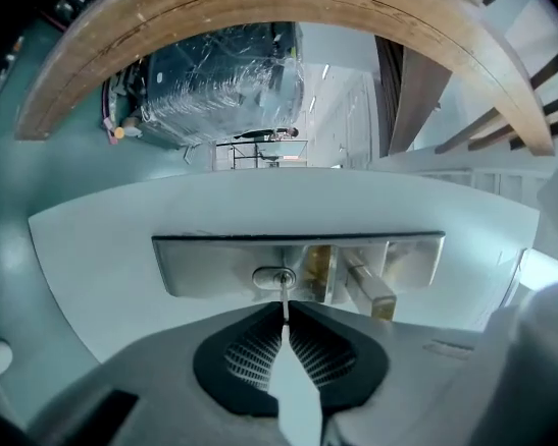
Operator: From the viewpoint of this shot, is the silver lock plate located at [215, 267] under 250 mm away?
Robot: yes
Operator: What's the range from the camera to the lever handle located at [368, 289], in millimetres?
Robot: Approximately 106 mm.
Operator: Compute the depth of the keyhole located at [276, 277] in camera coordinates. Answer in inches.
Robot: Around 5.1 in.
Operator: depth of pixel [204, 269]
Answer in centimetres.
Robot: It's roughly 12.2 cm from the lens.
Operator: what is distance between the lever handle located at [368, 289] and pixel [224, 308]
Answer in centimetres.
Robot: It comes to 13.2 cm.
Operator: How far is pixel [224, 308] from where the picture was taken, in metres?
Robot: The camera is 0.134 m from pixel [224, 308].
